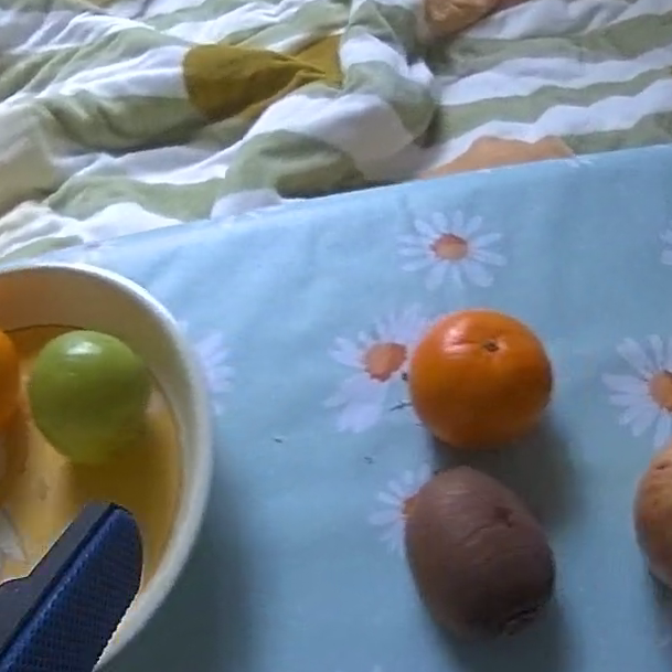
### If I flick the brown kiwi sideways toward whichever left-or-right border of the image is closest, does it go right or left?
right

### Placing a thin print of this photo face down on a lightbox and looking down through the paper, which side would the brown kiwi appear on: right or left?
left

